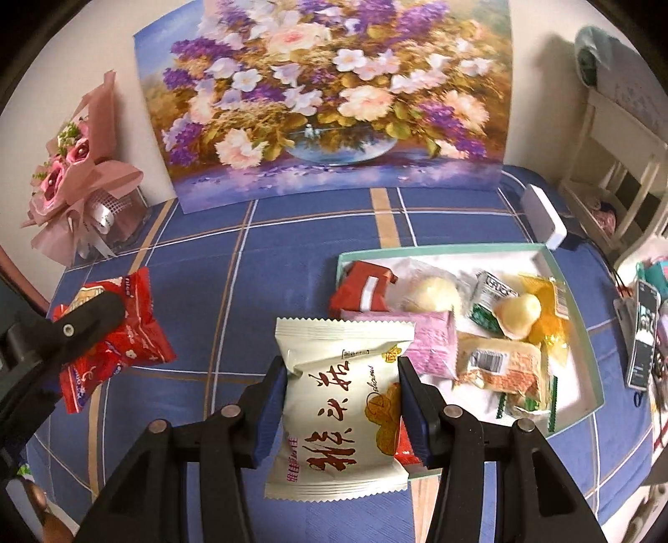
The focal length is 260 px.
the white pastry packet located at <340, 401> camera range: 10 cm
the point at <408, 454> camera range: 18 cm
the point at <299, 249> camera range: 33 cm
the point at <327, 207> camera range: 37 cm
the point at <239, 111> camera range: 29 cm
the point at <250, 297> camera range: 30 cm
